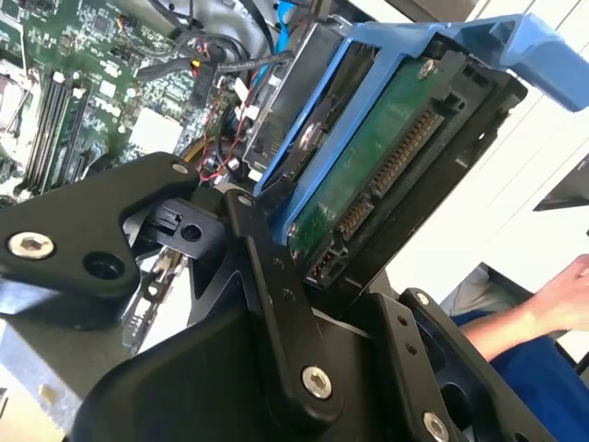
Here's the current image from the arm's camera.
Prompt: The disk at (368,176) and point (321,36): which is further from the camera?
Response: point (321,36)

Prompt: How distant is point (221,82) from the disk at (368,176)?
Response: 30.9 cm

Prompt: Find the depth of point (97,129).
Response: 39.3 cm

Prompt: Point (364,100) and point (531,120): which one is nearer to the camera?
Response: point (364,100)

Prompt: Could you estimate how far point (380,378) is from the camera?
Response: 8.5 cm

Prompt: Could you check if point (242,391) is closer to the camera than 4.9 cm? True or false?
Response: false

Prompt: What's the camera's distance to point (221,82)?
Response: 36.9 cm

